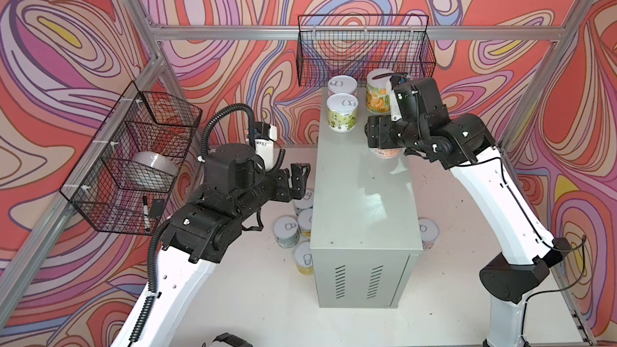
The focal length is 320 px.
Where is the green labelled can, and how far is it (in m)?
(342, 107), 0.752 m
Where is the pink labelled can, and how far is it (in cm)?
(341, 83), 80.7 cm
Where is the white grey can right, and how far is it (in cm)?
(429, 230), 94.6 cm
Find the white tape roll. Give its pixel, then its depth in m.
(161, 164), 0.744 m
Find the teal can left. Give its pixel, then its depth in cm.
(286, 228), 93.4 cm
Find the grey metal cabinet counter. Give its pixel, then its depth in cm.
(366, 240), 58.8 cm
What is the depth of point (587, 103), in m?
0.86
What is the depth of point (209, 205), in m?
0.47
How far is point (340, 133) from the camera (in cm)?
78.1
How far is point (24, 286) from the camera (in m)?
0.52
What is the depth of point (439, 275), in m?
0.91
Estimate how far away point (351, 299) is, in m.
0.79
